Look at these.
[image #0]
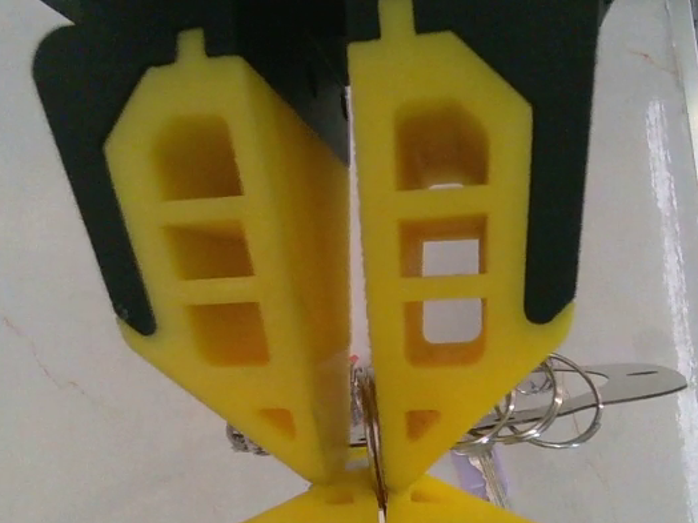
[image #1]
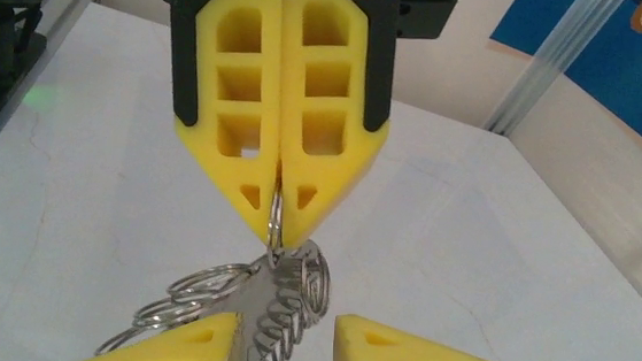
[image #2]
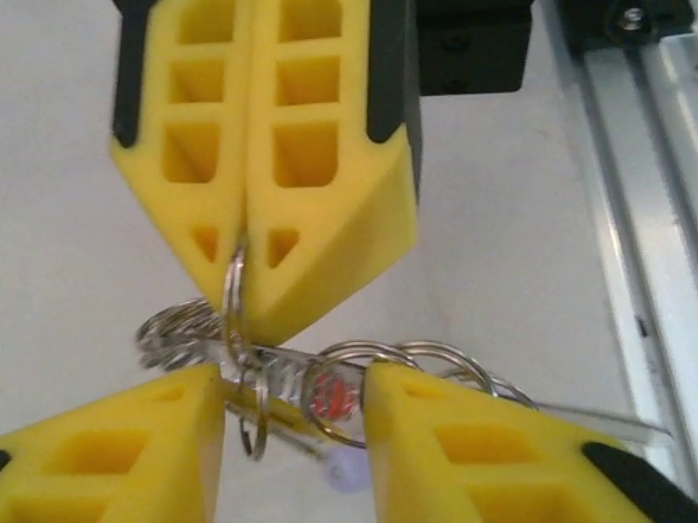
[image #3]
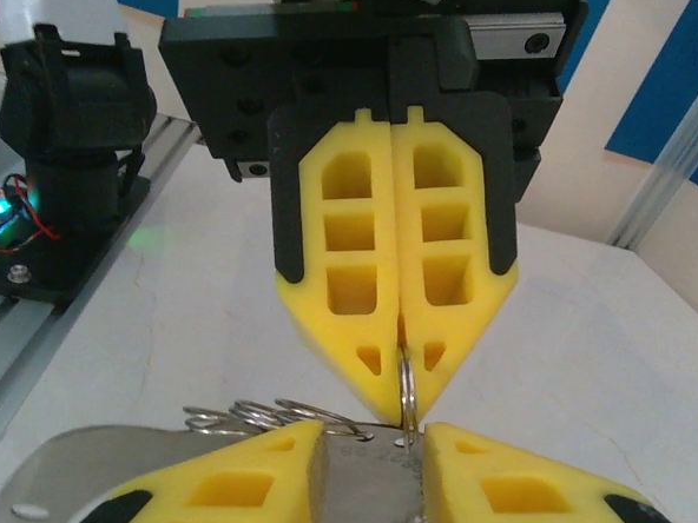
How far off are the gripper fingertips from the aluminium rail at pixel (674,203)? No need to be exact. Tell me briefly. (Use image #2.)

roughly 11 in

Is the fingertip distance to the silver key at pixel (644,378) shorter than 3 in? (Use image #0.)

no

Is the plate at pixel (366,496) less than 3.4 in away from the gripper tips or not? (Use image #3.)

no

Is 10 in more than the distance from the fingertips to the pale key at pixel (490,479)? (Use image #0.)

yes

